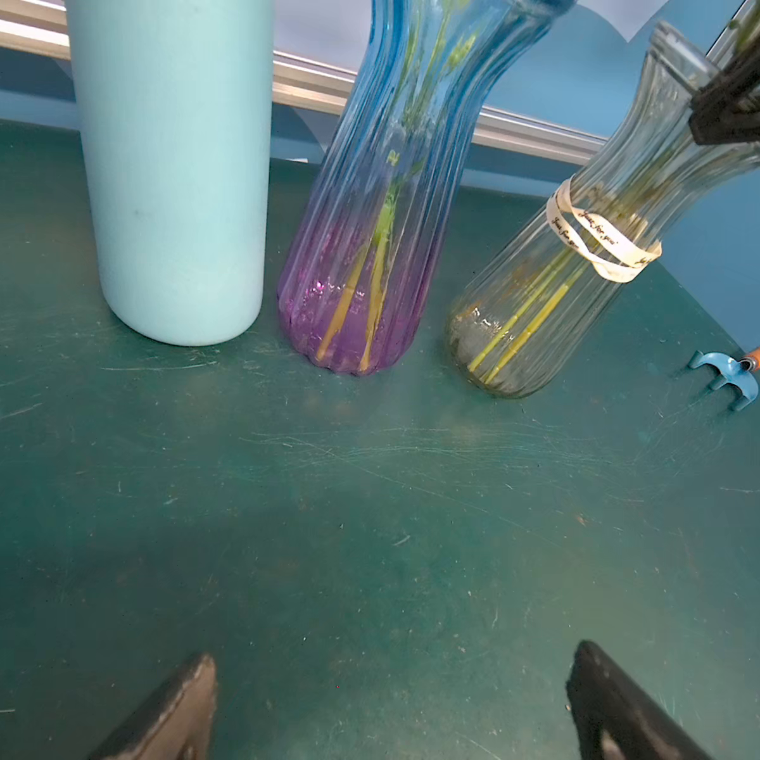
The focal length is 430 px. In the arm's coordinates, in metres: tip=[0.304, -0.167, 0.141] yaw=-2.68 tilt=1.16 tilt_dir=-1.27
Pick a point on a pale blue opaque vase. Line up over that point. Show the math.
Pale blue opaque vase: at (174, 61)
Where the gripper would land: (296, 704)
Gap right in the image ≈ -0.097 m
Gap up in the image ≈ 0.176 m
Image right, in the arm's axes = (cos(yaw), sin(yaw)) = (cos(-2.68), sin(-2.68)) = (-0.895, -0.445)
Image up, in the arm's axes = (-sin(yaw), cos(yaw)) = (0.445, -0.895)
Move = gap right × image right + gap up × image up = -0.097 × (-0.895, -0.445) + 0.176 × (0.445, -0.895) = (0.165, -0.114) m
Target = tip + move = (0.304, -0.167) + (0.165, -0.114) = (0.469, -0.281) m
Length of the move = √(0.165² + (-0.114)²) = 0.201 m
Lined up before the move (within 0.02 m)? 0.201 ≥ 0.02, so no
